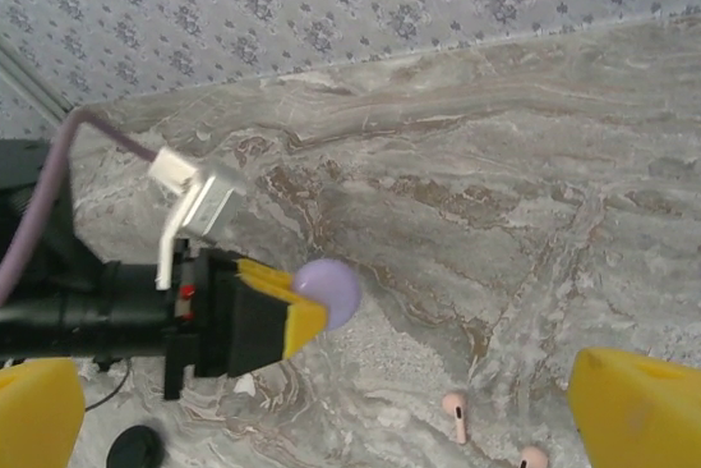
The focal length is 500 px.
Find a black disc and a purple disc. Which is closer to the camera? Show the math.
Black disc: pixel (137, 450), depth ~ 41.2 cm
Purple disc: pixel (324, 280), depth ~ 33.0 cm
Depths: 33.0 < 41.2
Answer: purple disc
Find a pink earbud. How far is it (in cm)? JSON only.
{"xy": [452, 402], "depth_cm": 35.2}
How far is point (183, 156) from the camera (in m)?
0.303
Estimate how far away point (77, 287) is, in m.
0.276
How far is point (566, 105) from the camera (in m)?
0.483
